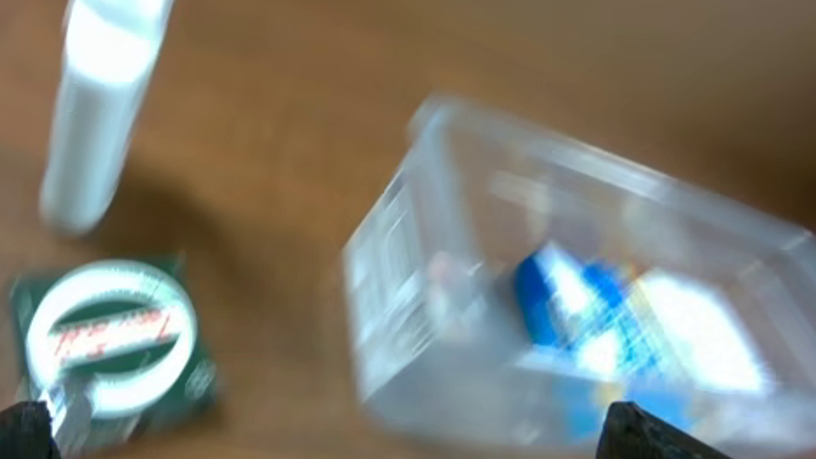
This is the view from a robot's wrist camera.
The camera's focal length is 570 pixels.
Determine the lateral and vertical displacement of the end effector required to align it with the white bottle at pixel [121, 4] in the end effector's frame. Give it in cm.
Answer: 6.9 centimetres to the left / 5.7 centimetres up
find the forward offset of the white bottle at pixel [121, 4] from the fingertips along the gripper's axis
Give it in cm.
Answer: 13.1 centimetres
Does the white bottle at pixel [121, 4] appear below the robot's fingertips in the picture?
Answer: no
